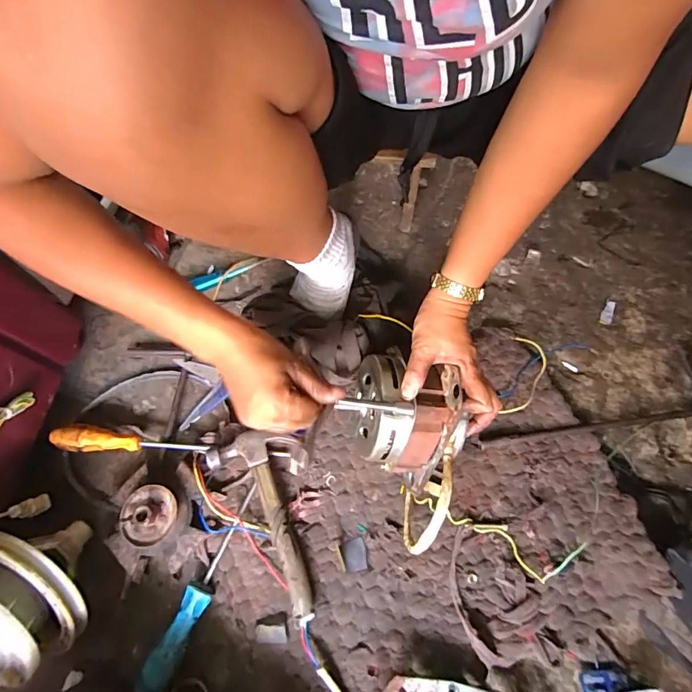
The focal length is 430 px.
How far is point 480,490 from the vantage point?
509mm

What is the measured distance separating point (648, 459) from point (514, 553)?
0.217 meters

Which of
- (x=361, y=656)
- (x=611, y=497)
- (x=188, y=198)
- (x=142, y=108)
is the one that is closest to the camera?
(x=142, y=108)

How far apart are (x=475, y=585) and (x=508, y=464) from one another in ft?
0.456

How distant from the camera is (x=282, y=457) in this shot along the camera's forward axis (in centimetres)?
53.6

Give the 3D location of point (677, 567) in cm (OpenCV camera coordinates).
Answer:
(32.5, 21.6, 43.0)

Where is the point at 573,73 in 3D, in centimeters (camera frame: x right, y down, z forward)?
(15.5, -18.6, 28.4)

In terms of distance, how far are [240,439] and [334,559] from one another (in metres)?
0.170

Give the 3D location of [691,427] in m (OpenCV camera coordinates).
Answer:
(0.436, 0.102, 0.544)

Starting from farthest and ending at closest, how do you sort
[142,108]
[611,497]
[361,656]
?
[611,497], [361,656], [142,108]

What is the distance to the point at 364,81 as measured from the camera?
0.336 metres

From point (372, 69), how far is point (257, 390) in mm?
272

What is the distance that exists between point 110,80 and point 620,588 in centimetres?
57.6

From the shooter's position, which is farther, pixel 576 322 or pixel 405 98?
pixel 576 322

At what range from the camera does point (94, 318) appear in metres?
0.645

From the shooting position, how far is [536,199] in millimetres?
361

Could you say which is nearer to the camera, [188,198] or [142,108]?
[142,108]

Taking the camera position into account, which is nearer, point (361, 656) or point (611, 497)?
point (361, 656)

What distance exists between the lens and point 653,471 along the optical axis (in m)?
0.528

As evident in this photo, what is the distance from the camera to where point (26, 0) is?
0.444ft

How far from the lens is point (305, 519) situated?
1.663ft

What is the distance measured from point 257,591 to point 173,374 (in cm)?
28.5

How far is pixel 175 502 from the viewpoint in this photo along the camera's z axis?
19.00 inches
